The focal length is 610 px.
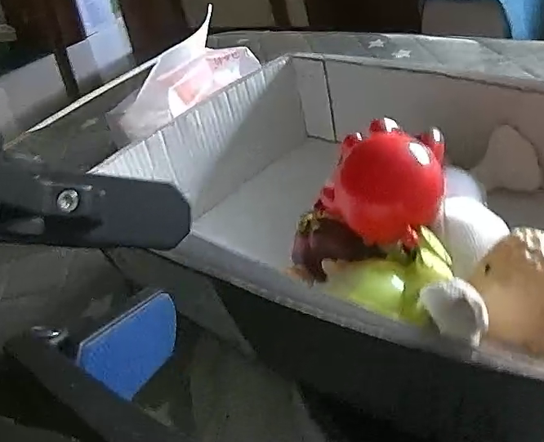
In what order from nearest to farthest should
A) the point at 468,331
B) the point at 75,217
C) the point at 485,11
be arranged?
the point at 75,217, the point at 468,331, the point at 485,11

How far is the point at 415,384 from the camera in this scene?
198mm

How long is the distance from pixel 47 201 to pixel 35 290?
0.28m

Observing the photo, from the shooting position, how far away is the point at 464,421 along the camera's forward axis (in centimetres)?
19.4

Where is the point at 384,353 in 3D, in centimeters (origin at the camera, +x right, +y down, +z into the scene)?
(3.6, 4.4, 19.6)

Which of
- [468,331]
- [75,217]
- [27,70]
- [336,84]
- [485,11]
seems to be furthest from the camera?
[27,70]

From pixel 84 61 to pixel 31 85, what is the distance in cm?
49.3

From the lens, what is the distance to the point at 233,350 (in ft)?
0.99

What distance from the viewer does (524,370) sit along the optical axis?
161 millimetres

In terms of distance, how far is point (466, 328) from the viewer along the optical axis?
175 millimetres

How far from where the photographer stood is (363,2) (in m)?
2.51

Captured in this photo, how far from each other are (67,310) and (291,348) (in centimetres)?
18.2

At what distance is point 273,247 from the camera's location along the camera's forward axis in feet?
1.16

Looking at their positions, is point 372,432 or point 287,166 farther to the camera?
point 287,166

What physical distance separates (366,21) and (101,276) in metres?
2.41

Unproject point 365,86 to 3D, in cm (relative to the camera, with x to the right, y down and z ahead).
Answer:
(6.1, -8.9, 39.1)

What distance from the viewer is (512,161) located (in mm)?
324

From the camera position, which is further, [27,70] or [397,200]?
[27,70]

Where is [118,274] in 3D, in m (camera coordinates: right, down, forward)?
(-0.098, 0.035, 0.382)

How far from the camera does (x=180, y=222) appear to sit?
0.17m

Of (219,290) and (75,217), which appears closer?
(75,217)

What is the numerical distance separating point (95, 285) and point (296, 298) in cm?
20.6

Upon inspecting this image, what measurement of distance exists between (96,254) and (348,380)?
235 mm
